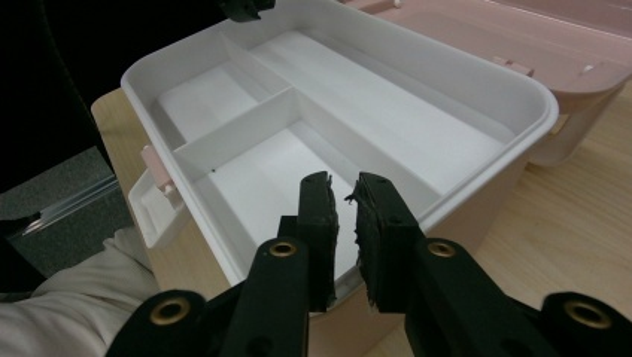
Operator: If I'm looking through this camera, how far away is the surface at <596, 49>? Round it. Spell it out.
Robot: twenty-two centimetres
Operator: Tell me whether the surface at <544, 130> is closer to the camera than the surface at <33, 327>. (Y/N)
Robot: Y
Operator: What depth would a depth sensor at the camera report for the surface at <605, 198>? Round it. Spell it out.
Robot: twenty-five centimetres
